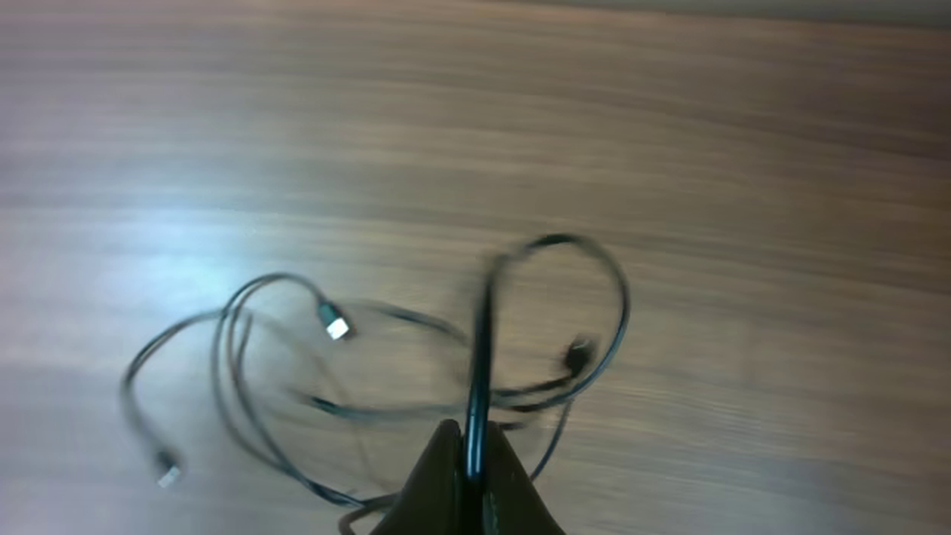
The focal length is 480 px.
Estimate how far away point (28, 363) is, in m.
0.393
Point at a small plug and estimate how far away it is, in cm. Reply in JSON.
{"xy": [329, 312], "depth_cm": 39.4}
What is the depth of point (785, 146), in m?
0.415
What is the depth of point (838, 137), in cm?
41.6
